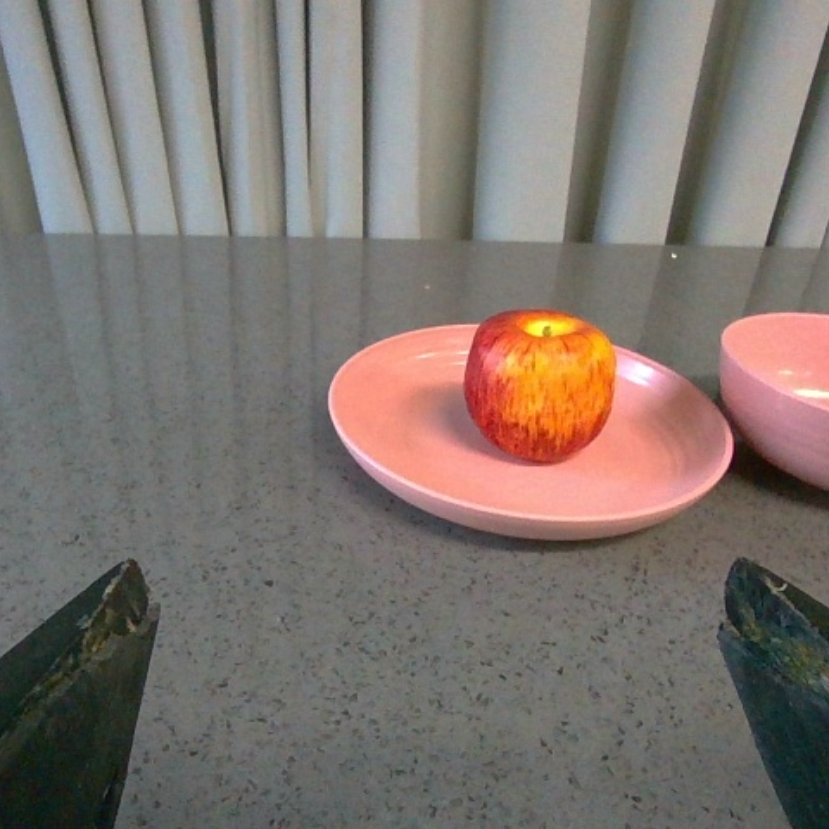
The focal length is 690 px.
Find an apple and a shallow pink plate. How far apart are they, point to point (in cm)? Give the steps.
Apple: pixel (541, 367), depth ≈ 30.3 cm
Shallow pink plate: pixel (660, 453), depth ≈ 33.8 cm
Gap in the image plane ≈ 7.9 cm
Depth gap = 33.8 − 30.3 = 3.5 cm
Distance = √(gap in the image plane² + depth gap²) = √(7.9² + 3.5²) = 8.6 cm
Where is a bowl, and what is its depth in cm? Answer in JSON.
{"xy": [809, 367], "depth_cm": 38.2}
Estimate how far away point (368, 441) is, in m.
0.336
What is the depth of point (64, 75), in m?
0.638
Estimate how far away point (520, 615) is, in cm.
25.4
